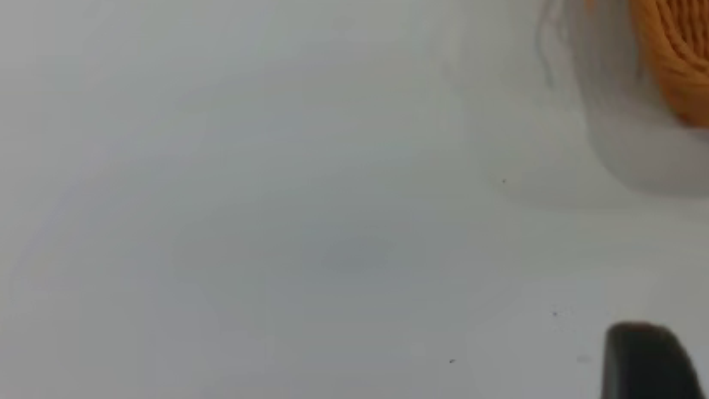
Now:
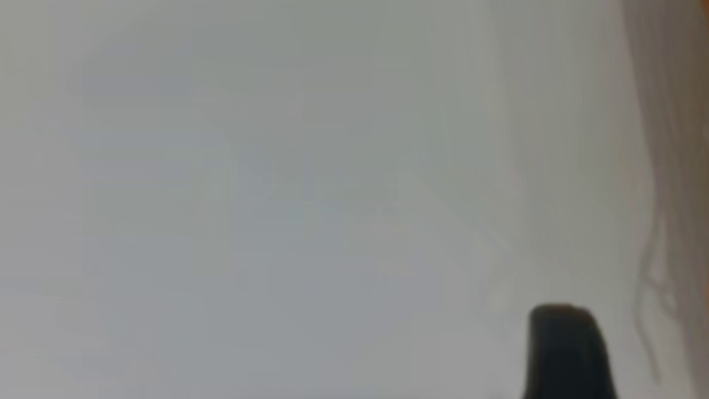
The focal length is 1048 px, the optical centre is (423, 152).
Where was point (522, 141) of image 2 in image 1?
out of view
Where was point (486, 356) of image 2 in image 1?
[413, 65]
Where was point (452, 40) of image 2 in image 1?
out of view
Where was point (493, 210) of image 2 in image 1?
out of view
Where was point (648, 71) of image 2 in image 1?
out of view
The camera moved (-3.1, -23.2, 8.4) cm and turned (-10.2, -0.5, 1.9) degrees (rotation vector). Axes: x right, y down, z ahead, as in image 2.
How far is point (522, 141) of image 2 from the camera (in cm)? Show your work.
Same point in image 1: out of view, so can't triangulate
Depth: about 48.7 cm
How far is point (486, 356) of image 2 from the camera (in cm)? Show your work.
Same point in image 1: (413, 65)
Lens distortion: small
Without the rotation = (413, 65) rotated by (10.2, 0.5, -1.9) degrees = (416, -127)
Parallax in y = -127 - 356 = -483 px
Pixels from centre = -127 - 152 = -279 px
Depth = (focal length * move down - pixels from centre * move ahead) / parallax = (1048 * (-23.2) - (-279) * 8.4) / (-483) = (-24313.6 - (-2343.6)) / (-483) = -21970 / (-483) = 45.5 cm
